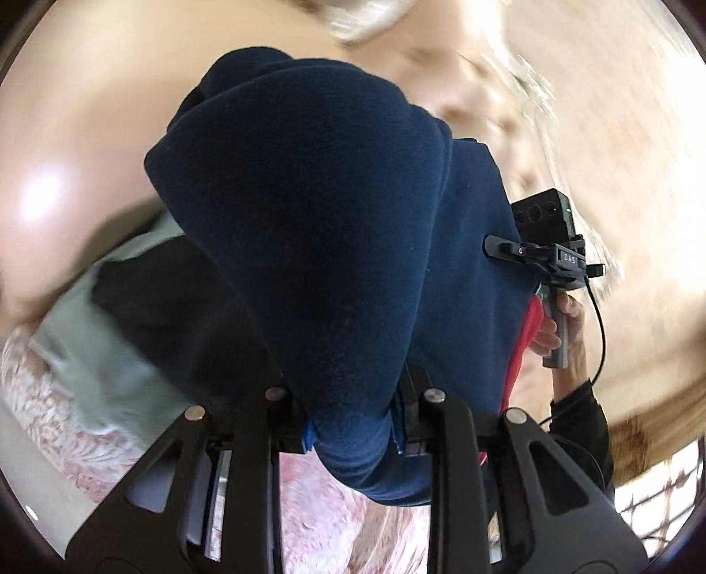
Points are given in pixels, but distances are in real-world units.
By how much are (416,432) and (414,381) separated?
0.022m

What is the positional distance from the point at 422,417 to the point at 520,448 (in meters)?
0.034

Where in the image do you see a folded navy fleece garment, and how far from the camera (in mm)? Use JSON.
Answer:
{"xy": [318, 230], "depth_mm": 58}

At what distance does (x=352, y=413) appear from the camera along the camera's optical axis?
77mm

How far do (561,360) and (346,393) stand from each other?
284 millimetres

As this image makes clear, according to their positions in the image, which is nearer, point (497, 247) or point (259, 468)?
point (259, 468)

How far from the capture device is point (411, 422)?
77mm

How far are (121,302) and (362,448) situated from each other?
0.691 feet

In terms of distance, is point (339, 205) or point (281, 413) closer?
point (339, 205)

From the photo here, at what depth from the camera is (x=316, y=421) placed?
7.9cm

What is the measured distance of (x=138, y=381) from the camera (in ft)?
0.518

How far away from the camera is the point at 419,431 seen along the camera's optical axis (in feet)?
0.243

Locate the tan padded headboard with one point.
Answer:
(88, 111)

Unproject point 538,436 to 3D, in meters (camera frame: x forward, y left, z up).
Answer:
(0.058, -0.056, -0.046)

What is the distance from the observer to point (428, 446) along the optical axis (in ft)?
0.238

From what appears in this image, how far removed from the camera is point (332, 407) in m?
0.076

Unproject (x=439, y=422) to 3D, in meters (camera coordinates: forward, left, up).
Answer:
(0.074, -0.027, -0.044)

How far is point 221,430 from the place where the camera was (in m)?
0.070

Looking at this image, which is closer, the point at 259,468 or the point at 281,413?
the point at 259,468
